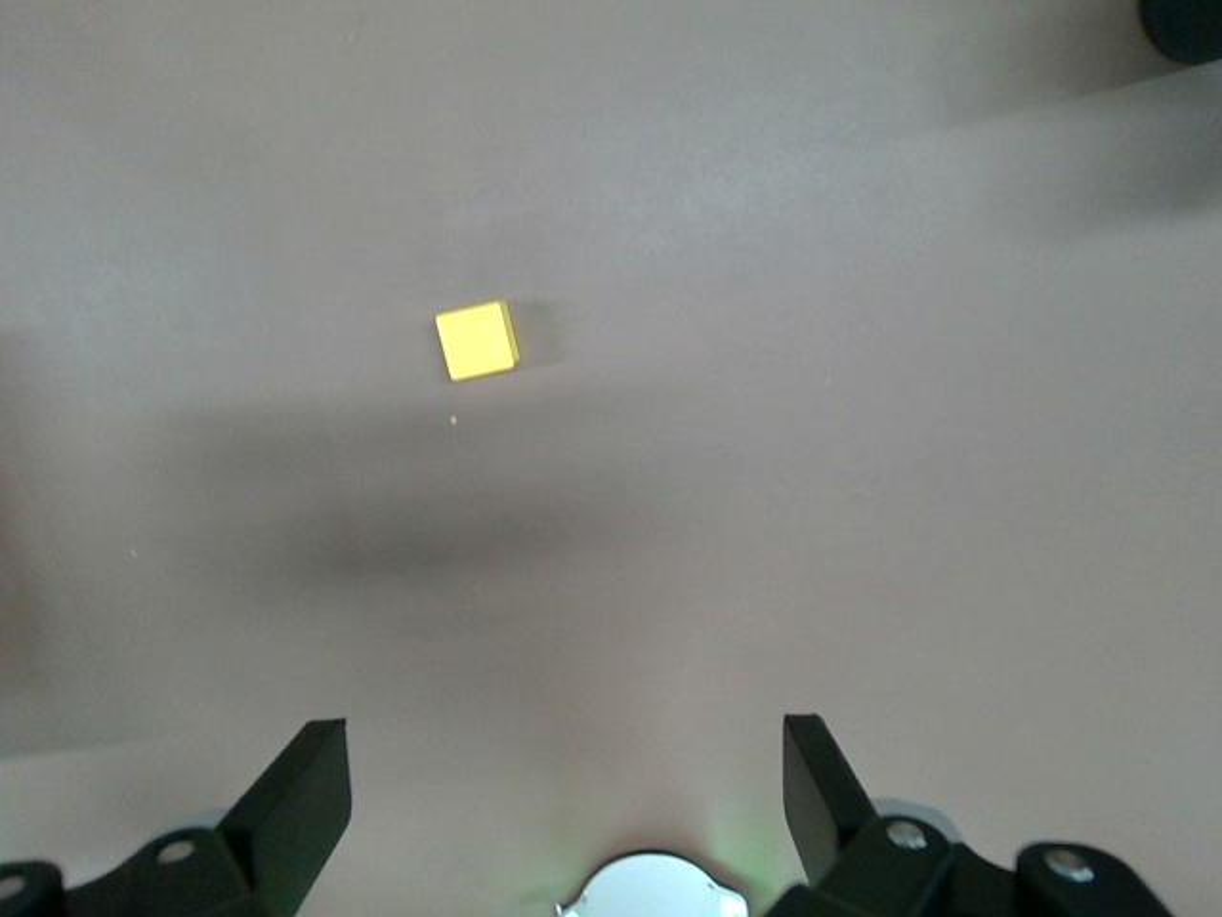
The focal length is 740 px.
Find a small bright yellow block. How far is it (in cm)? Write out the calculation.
Location: (478, 333)
Opposite edges: (444, 348), (513, 332)
Apparent size = √((513 − 444)² + (348 − 332)²) = 71 px
Real size ≈ 5.4 cm
Depth = focal length × real size ÷ apparent size = 740 × 5.4 ÷ 71 = 56.3 cm
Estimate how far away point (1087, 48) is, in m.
0.549
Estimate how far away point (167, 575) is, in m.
0.663
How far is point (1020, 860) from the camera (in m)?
0.101
